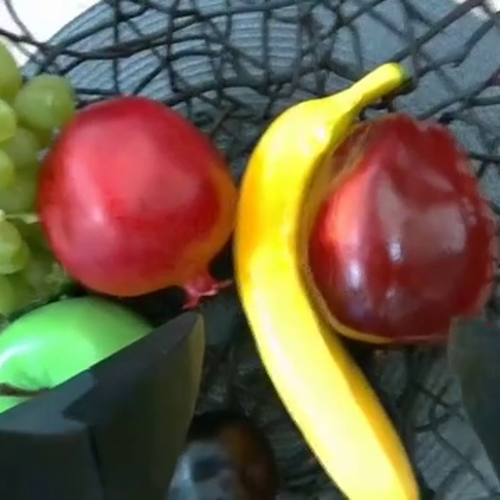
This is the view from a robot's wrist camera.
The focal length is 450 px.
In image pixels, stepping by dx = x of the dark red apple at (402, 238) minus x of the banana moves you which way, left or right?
right
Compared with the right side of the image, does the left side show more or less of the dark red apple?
less
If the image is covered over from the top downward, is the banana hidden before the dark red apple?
no
